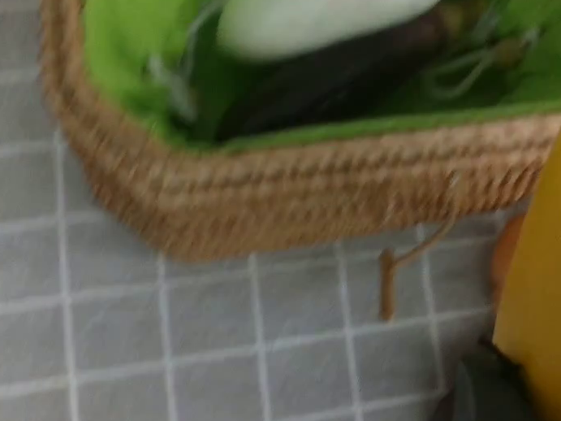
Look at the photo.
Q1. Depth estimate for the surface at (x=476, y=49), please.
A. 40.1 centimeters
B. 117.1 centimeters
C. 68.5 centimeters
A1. A. 40.1 centimeters

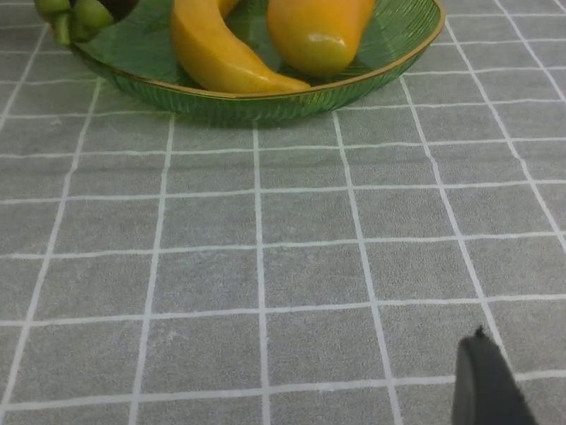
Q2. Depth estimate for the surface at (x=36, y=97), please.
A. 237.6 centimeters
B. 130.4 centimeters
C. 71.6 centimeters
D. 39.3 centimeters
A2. D. 39.3 centimeters

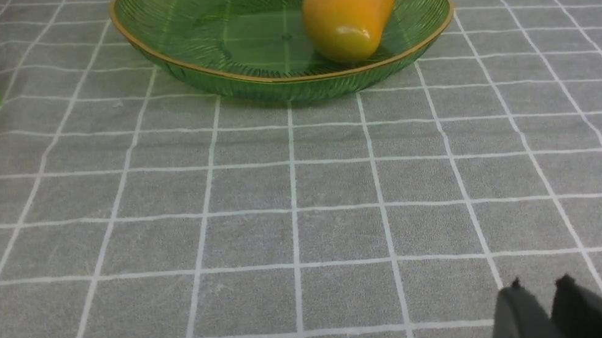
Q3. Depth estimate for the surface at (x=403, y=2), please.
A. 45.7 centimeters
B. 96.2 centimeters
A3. A. 45.7 centimeters

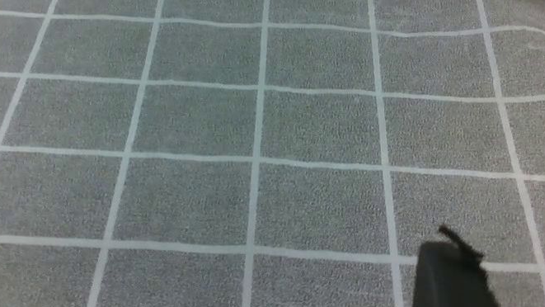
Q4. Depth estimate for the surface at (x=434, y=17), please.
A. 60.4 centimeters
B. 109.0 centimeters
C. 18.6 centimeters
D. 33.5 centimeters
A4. D. 33.5 centimeters

